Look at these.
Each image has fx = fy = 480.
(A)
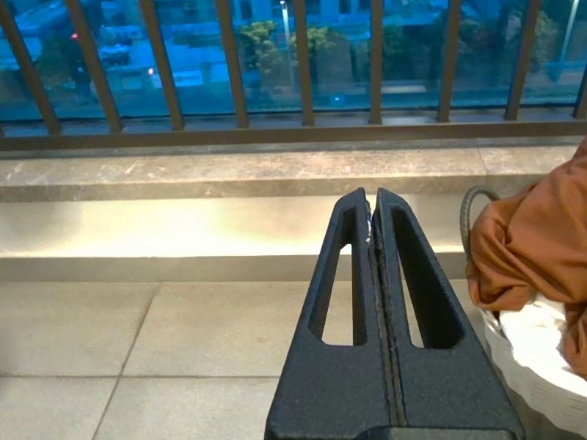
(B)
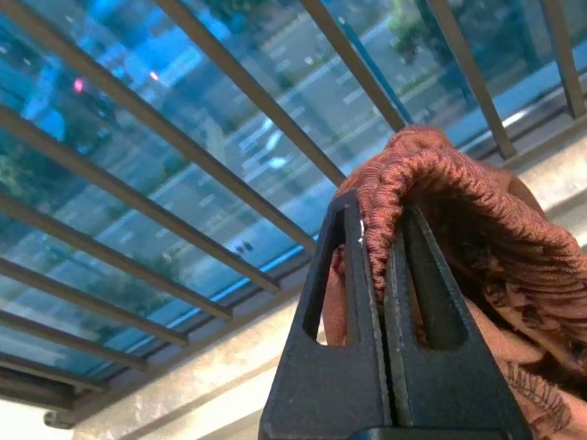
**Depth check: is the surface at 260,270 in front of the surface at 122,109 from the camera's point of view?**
no

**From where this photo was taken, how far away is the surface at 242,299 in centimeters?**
102.2 cm.

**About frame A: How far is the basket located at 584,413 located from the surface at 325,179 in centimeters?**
It comes to 54.9 cm.

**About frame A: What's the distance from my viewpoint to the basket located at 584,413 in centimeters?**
Close to 46.6 cm.

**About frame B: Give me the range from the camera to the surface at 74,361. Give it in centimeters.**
About 107.5 cm from the camera.

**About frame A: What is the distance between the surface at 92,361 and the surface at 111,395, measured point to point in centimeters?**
Estimated: 9.6 cm.

